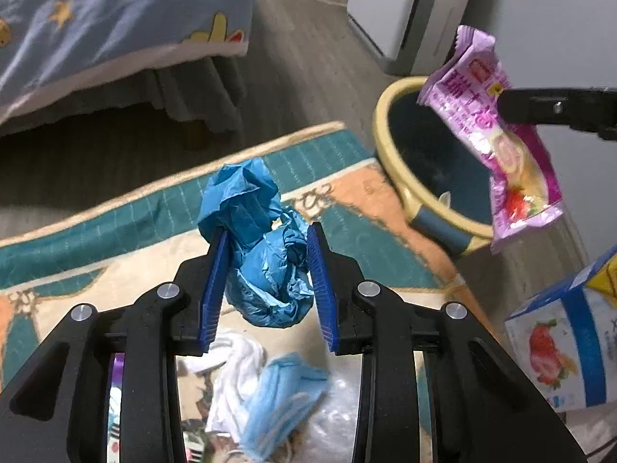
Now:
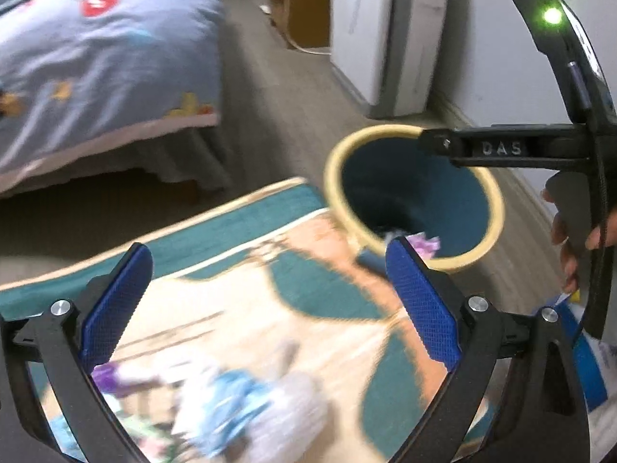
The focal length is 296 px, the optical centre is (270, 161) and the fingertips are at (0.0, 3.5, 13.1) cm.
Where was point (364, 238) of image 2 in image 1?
[418, 196]
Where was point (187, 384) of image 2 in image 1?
[225, 372]
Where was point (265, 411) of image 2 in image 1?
[321, 407]
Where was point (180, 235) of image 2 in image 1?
[205, 180]
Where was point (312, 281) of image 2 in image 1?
[365, 241]
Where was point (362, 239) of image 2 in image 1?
[416, 196]
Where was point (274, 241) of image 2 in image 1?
[319, 192]
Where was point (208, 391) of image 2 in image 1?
[253, 381]
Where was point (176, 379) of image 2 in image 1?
[210, 364]
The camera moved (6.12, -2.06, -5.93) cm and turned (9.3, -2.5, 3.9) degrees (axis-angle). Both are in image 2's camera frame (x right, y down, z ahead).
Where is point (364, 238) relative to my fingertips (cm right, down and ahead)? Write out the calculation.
In image 1: (418, 196)
Lens distortion: too large to triangulate
Depth: about 30.1 cm
Right of the camera: about 10.1 cm
Down from the camera: about 8.3 cm
From the fingertips = (right, down, depth) - fingertips = (10.1, 8.3, 30.1) - (0.0, 3.5, 13.1) = (10.1, 4.8, 17.0) cm
Between the fingers? no
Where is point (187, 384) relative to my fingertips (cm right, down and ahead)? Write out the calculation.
In image 1: (225, 372)
Lens distortion: too large to triangulate
Depth: about 20.8 cm
Right of the camera: about -7.6 cm
Down from the camera: about 20.5 cm
From the fingertips = (right, down, depth) - fingertips = (-7.6, 20.5, 20.8) - (0.0, 3.5, 13.1) = (-7.6, 17.0, 7.7) cm
Between the fingers? no
